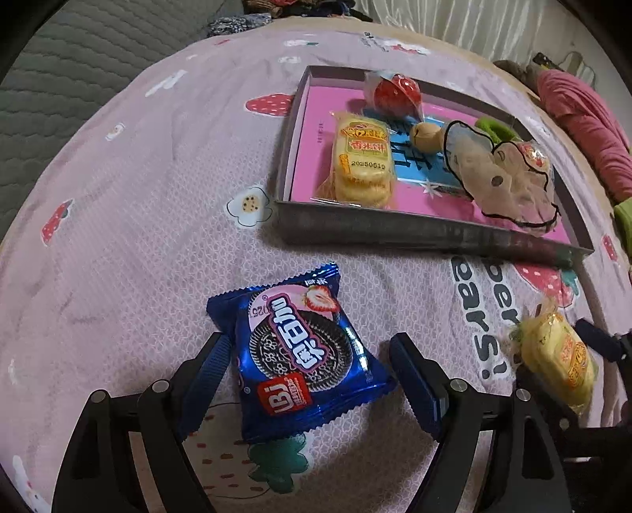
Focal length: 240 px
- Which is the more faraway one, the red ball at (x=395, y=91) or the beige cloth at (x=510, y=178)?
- the red ball
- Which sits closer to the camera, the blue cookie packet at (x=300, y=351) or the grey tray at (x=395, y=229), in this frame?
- the blue cookie packet
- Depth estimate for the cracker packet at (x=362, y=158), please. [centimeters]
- 13.6 centimeters
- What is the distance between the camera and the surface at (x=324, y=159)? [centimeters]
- 17.4 centimeters
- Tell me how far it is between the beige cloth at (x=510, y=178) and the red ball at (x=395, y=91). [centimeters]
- 12.5 centimeters
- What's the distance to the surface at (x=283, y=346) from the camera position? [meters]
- 0.094 meters
